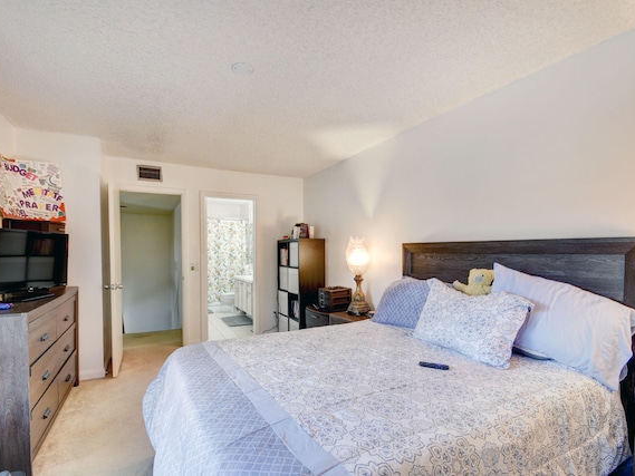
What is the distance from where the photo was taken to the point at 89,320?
3.01 meters

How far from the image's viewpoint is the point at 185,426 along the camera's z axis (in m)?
1.12

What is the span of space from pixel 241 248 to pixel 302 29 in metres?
5.99

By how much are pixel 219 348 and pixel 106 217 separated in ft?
8.02

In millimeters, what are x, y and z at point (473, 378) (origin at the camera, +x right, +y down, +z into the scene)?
(694, 628, 1437)

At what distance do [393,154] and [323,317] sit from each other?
1.84 metres

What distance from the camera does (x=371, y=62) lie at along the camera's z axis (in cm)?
186

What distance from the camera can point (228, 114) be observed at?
8.23ft

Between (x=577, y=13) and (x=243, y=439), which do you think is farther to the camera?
(x=577, y=13)

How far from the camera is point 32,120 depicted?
258 centimetres

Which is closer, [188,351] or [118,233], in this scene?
[188,351]

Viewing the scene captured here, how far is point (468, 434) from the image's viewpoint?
3.38 ft

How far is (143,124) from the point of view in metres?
2.65

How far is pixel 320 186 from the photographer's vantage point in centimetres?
436

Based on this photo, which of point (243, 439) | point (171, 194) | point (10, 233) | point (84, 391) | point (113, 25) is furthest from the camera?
point (171, 194)

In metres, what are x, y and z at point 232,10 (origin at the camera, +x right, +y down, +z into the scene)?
(-0.39, -1.03, 1.41)

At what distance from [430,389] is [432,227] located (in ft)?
5.46

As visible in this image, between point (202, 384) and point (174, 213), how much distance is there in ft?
15.7

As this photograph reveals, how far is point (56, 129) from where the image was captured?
9.14 ft

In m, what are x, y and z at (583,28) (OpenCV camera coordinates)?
(1.33, -1.05, 1.63)

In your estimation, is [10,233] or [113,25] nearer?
[113,25]

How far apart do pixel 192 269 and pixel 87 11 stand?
3057mm

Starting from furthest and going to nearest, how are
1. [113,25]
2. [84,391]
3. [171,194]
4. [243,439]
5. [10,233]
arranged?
[171,194]
[84,391]
[10,233]
[113,25]
[243,439]
